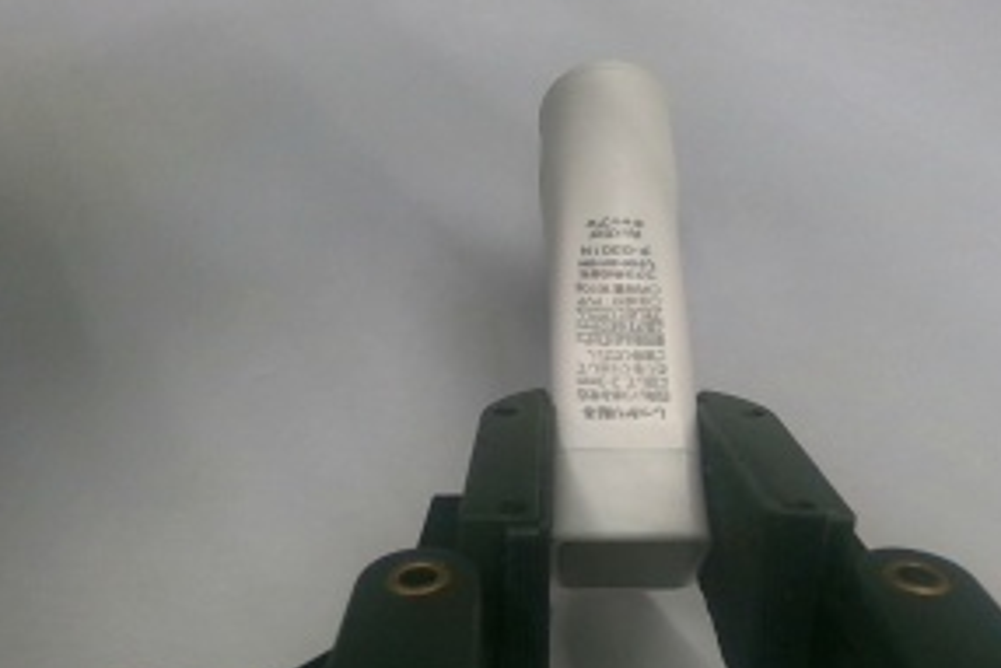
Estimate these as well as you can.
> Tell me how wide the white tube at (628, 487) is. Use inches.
0.6
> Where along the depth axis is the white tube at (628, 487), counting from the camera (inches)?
3.1
